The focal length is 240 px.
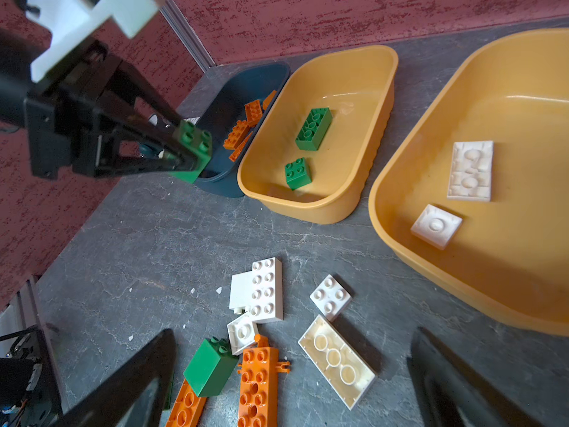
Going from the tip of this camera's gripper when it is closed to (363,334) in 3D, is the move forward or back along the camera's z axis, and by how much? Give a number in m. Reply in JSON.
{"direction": "forward", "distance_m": 0.131}

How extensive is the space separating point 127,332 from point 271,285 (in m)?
0.26

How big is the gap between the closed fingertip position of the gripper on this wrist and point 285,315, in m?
0.18

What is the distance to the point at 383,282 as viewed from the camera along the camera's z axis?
0.24 metres

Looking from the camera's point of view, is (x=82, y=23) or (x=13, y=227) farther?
(x=13, y=227)

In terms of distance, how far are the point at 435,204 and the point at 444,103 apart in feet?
0.32

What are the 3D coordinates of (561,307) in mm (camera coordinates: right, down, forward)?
(204, 64, 172)

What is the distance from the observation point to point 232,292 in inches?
11.70

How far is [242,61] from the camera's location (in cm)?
70.6

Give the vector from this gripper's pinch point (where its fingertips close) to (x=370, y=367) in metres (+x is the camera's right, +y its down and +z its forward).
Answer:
(0.071, 0.074, 0.109)

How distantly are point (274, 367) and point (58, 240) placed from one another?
2.287 ft

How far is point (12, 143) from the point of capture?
0.53 m

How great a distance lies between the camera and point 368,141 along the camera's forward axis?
0.25 meters

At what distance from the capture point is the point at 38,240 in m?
0.60

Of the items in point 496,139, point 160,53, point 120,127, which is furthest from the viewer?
point 160,53

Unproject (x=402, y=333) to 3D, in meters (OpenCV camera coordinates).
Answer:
(0.106, 0.100, 0.214)

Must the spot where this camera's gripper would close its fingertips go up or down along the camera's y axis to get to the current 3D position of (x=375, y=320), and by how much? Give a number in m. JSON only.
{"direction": "down", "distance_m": 0.045}

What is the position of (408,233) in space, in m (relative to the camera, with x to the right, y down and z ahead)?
(0.129, 0.020, 0.246)

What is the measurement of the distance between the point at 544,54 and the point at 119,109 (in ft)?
1.24

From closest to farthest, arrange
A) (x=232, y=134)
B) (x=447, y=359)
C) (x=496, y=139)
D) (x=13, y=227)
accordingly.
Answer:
(x=447, y=359) → (x=496, y=139) → (x=232, y=134) → (x=13, y=227)

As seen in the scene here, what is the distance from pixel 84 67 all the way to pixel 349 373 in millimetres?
299

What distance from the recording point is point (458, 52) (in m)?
0.33

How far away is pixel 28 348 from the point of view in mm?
442

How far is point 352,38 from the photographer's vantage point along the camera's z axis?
1.569 ft

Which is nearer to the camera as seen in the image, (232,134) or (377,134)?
(377,134)

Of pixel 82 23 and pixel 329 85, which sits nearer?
pixel 82 23

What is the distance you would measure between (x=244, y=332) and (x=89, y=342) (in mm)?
303
